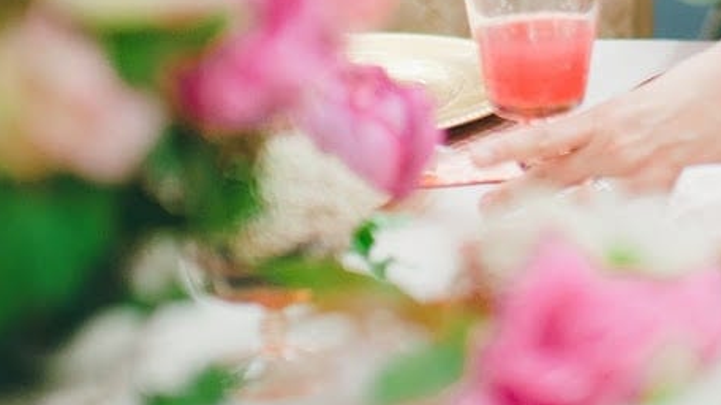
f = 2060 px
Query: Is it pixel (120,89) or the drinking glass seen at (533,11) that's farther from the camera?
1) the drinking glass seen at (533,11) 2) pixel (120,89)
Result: 1)
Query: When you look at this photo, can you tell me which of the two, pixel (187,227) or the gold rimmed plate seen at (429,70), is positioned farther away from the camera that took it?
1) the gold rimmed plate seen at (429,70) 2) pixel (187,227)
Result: 1)
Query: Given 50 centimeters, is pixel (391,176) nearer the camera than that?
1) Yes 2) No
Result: 2)
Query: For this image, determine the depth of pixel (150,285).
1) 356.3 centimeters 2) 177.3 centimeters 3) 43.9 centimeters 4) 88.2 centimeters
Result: 4)
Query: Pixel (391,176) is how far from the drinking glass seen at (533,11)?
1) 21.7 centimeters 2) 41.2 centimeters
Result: 2)
